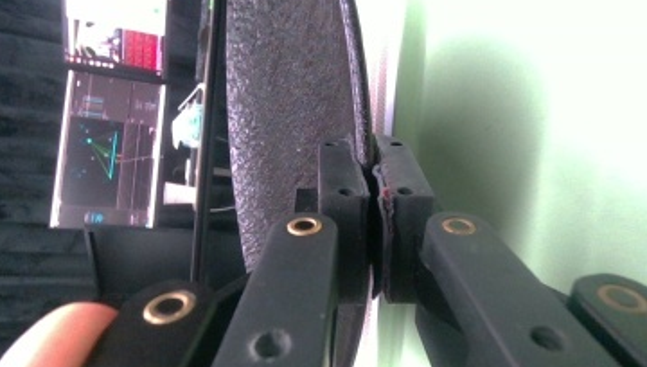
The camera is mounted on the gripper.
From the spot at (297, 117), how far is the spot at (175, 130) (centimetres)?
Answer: 138.3 cm
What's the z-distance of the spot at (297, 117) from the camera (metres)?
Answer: 0.187 m
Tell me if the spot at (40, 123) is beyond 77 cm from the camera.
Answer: yes
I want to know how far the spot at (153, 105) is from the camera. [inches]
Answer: 62.7 in
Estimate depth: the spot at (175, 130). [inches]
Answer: 57.3 in
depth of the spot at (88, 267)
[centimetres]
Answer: 190.3 cm
